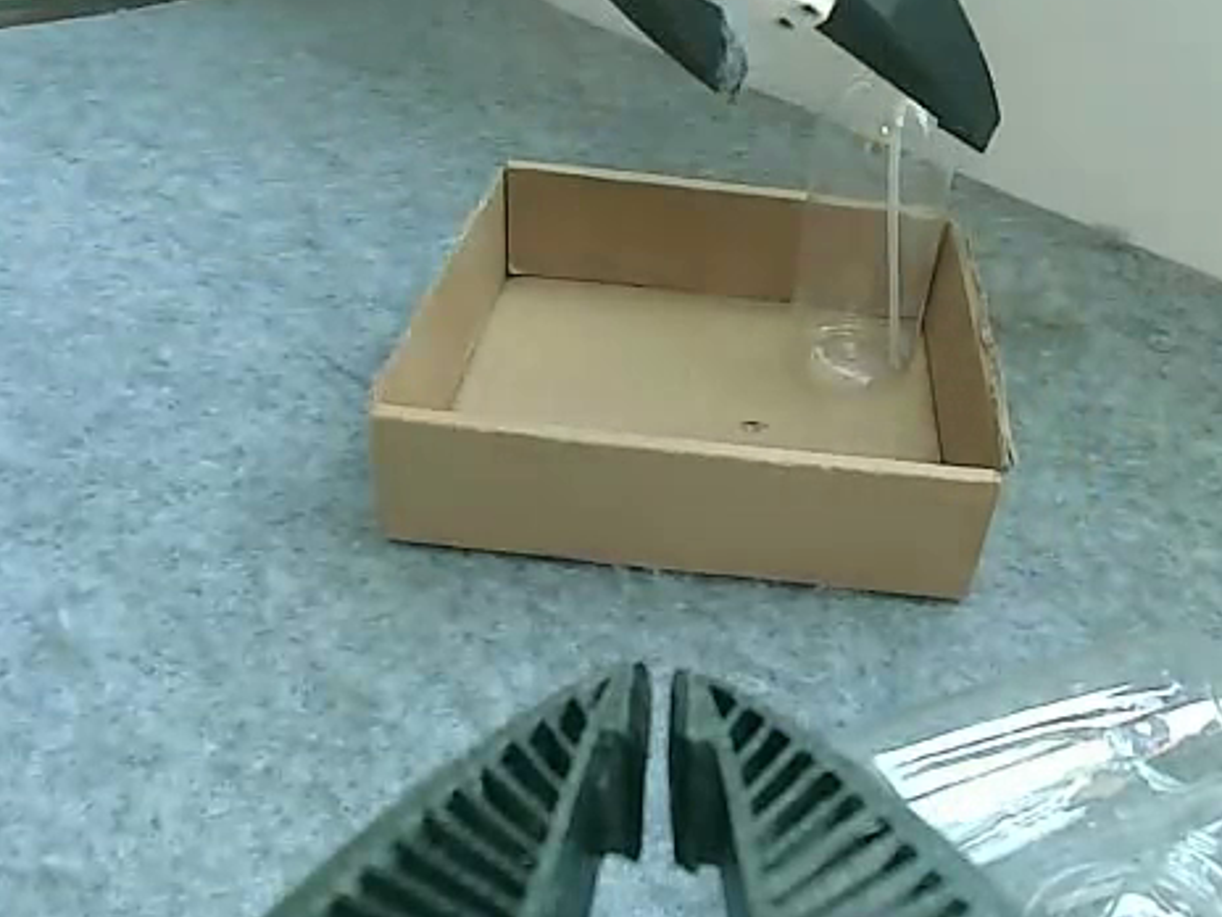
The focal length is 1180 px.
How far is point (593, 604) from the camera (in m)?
0.294
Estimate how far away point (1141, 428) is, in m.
0.378
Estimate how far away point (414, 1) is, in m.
0.662
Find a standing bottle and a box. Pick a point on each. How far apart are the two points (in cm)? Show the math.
Standing bottle: at (878, 227), depth ≈ 35.5 cm
Box: at (683, 478), depth ≈ 28.3 cm
Gap across the image ≈ 9.2 cm
Depth gap = 35.5 - 28.3 = 7.2 cm
Straight-line distance = √(gap across the image² + depth gap²) = √(9.2² + 7.2²) = 11.7 cm
